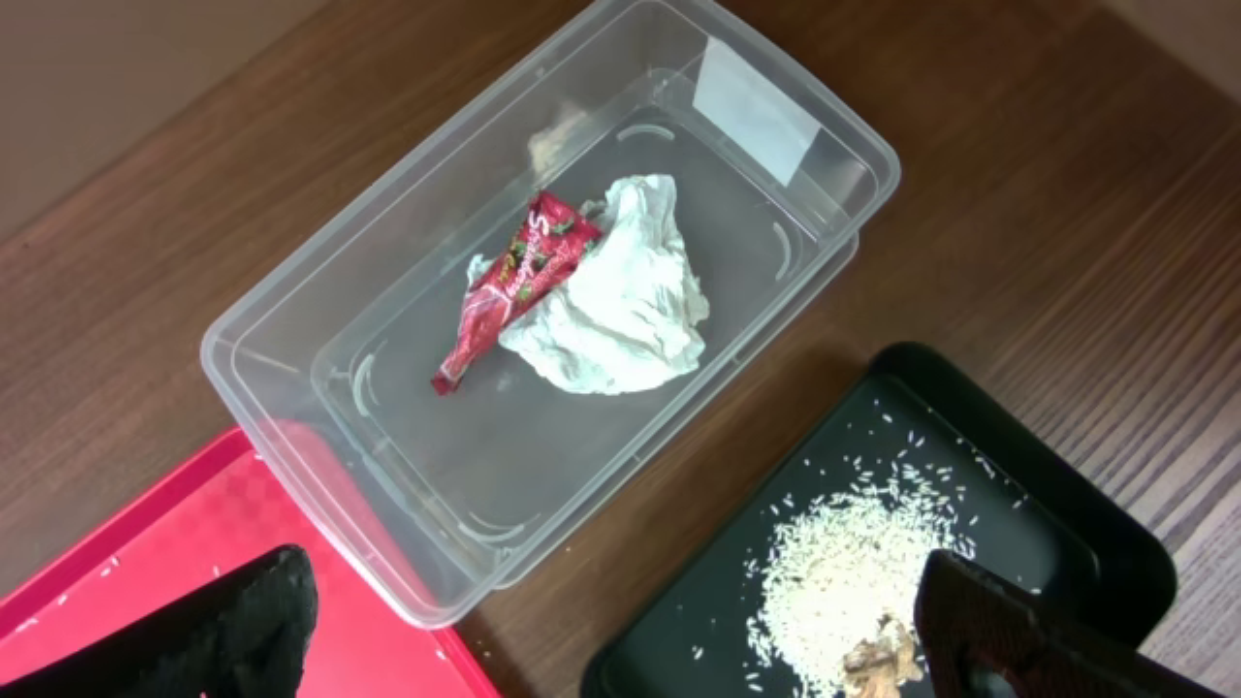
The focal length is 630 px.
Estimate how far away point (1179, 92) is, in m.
0.433
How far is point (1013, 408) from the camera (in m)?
0.381
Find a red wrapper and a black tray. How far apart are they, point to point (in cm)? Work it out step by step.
Red wrapper: pixel (553, 239), depth ~ 37.8 cm
Black tray: pixel (1067, 545), depth ~ 36.1 cm
Gap across the image ~ 34.9 cm
Depth gap = 37.8 - 36.1 = 1.7 cm
Total distance = sqrt(gap across the image**2 + depth gap**2) = sqrt(34.9**2 + 1.7**2) = 34.9 cm
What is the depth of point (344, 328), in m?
0.391
